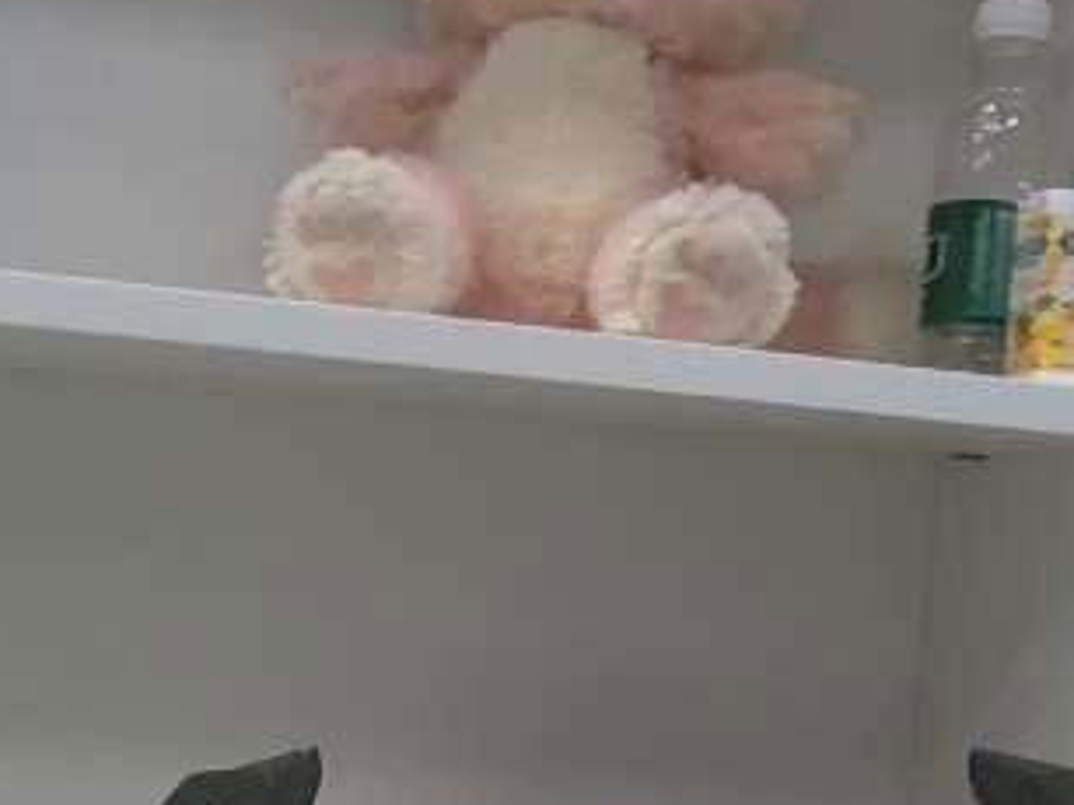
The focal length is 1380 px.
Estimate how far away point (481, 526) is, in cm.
70.3
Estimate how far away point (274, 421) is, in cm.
69.1
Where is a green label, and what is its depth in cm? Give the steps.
Pixel: (967, 232)
Edges: (967, 201), (967, 323)
Size in the image = 323 − 201 = 122 px
Physical size ≈ 5.3 cm
Depth = focal length × physical size ÷ size in the image = 1380 × 5.3 ÷ 122 = 60.0 cm
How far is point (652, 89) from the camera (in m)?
0.597
